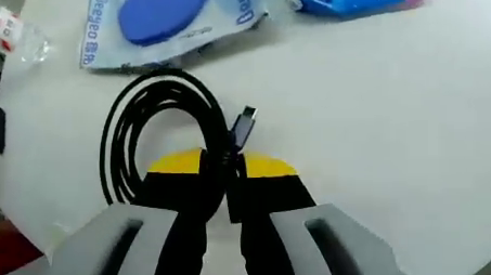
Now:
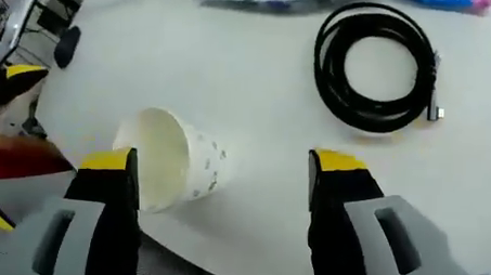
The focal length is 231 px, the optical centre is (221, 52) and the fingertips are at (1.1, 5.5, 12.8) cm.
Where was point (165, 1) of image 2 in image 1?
[59, 74]
